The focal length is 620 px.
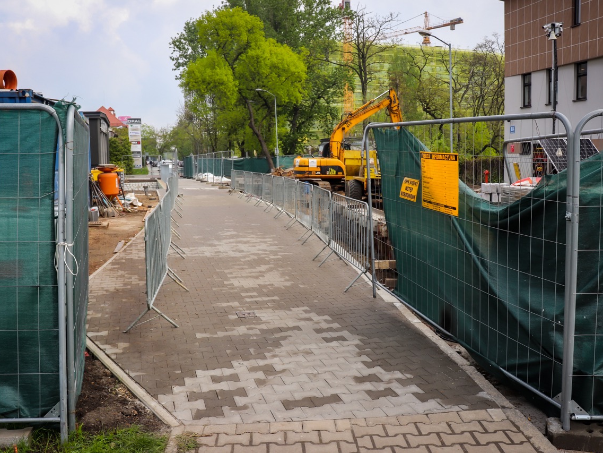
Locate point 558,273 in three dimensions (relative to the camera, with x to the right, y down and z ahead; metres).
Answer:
(1.85, 0.34, 4.47)

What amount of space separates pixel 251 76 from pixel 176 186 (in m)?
26.6

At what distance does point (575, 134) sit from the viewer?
405cm

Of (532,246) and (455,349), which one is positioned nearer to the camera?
(532,246)

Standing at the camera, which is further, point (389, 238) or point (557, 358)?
point (389, 238)

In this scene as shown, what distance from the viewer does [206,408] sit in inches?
198

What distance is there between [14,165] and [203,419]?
2.33 meters

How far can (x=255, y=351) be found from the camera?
6434mm

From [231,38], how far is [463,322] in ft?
151

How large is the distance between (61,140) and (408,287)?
4482mm

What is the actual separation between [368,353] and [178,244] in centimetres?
859

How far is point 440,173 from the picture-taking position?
6072mm

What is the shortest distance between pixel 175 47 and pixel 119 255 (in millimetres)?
49290

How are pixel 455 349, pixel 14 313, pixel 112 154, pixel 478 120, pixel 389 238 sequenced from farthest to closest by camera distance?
1. pixel 112 154
2. pixel 389 238
3. pixel 455 349
4. pixel 478 120
5. pixel 14 313

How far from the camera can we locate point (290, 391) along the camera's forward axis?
17.6 feet

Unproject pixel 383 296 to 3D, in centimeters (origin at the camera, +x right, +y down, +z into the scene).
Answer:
(115, 99, 875)

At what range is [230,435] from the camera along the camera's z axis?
4524 millimetres

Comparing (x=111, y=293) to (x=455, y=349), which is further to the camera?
(x=111, y=293)

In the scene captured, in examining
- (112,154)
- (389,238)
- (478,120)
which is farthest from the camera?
(112,154)

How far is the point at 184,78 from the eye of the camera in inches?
1959

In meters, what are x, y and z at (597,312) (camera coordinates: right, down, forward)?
(2.06, 0.60, 4.32)

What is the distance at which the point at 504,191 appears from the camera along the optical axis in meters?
5.65

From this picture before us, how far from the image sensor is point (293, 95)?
1992 inches
